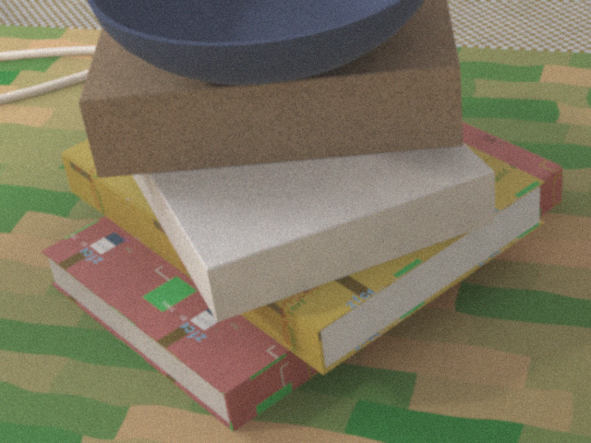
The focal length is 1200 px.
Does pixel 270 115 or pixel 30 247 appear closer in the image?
pixel 270 115

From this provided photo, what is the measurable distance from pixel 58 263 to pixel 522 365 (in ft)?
0.856

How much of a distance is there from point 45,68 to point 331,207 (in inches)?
16.15

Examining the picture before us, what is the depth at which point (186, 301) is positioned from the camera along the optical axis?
0.631 metres

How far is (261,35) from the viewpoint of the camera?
621mm

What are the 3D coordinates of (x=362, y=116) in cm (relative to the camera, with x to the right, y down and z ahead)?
(3.4, -5.2, 59.9)

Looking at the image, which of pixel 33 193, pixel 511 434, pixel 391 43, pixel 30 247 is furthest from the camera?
pixel 33 193

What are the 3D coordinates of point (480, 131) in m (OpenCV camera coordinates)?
(0.113, -0.055, 0.729)

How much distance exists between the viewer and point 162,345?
0.605 m

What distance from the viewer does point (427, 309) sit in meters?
0.642

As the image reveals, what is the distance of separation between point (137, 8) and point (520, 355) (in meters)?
0.268

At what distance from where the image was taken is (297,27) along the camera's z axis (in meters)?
0.624

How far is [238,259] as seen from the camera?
55.5 cm

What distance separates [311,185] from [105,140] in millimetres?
108

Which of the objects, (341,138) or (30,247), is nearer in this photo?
(341,138)

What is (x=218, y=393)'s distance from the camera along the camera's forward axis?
58.2 cm

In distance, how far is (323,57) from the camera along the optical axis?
541mm
